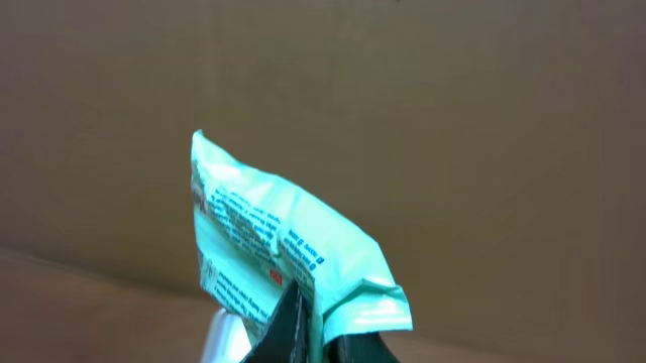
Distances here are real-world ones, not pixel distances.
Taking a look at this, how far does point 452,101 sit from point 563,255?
0.923 feet

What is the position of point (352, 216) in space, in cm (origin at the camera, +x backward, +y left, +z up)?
(-45.9, -4.6, -5.1)

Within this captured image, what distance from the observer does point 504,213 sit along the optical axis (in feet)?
1.356

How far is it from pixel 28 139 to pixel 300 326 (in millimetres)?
614

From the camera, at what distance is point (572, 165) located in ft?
1.172

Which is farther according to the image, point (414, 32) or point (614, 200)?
point (614, 200)

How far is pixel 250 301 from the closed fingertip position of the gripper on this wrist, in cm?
2.4

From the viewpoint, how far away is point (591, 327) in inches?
19.70

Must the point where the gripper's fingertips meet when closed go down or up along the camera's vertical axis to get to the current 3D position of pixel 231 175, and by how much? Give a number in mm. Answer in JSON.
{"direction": "up", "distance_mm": 36}

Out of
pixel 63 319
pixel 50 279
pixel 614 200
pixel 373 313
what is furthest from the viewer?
pixel 50 279

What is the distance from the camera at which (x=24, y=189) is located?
56.2 cm

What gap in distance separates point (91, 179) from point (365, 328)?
589 mm

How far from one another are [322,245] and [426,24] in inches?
11.29

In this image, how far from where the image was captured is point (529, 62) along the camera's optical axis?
1.002 ft

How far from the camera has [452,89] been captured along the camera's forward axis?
1.094 ft

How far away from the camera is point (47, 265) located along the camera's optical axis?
25.76 inches

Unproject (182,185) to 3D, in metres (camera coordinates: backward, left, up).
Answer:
(-0.487, 0.206, -0.008)

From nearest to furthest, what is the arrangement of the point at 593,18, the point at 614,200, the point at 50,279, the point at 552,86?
1. the point at 593,18
2. the point at 552,86
3. the point at 614,200
4. the point at 50,279

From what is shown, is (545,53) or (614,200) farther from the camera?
(614,200)

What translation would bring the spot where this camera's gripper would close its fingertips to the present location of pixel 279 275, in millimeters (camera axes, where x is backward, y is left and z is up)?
(-1, 12, 7)

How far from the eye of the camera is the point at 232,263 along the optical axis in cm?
10.9

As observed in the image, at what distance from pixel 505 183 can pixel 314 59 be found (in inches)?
10.36

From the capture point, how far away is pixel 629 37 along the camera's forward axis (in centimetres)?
27.9

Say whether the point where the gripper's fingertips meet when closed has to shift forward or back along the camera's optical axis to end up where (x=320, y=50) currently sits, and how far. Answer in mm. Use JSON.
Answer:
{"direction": "forward", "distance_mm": 240}

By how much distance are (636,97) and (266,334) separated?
405 mm

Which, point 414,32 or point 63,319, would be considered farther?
point 63,319

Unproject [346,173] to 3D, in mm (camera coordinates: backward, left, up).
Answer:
(-418, -34, 8)
